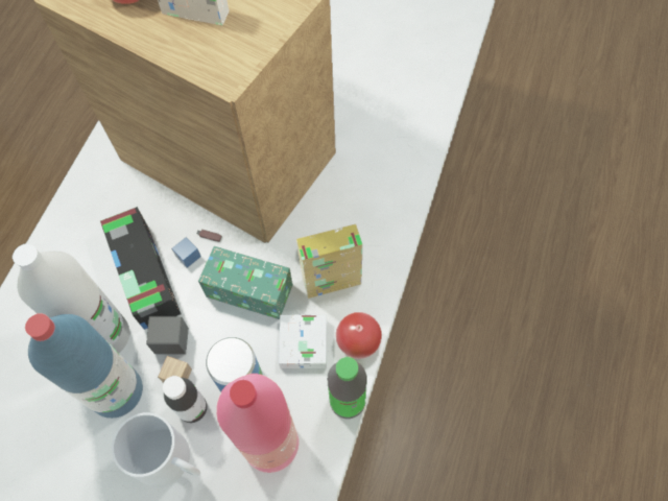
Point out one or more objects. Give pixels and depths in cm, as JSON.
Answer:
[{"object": "box", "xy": [331, 260], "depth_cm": 107.7}, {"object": "mug", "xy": [150, 450], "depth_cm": 107.9}, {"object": "bottle", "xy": [82, 364], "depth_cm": 90.2}, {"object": "block", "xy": [167, 335], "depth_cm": 110.5}]

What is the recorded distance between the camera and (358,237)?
41.79 inches

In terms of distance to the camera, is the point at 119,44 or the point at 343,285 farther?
the point at 343,285

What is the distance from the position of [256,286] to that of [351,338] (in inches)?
6.92

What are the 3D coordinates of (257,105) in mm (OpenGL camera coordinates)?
(-103, 194, -938)

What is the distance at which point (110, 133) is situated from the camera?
1227mm

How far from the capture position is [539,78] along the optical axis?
2.13 m

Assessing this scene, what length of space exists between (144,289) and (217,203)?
195 millimetres

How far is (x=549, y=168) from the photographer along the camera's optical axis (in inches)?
78.45

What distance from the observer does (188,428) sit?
1.10 m

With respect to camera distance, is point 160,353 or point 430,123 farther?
point 430,123

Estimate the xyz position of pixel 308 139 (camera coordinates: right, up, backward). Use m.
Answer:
(-0.043, 0.185, -1.159)

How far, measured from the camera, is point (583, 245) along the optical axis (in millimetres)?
1883

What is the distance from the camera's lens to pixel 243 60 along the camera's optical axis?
90.8 cm

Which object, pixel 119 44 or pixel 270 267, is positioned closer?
pixel 119 44

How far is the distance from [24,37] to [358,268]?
5.542 ft

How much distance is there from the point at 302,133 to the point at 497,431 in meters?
0.94

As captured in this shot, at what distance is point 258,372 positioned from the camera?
3.501ft
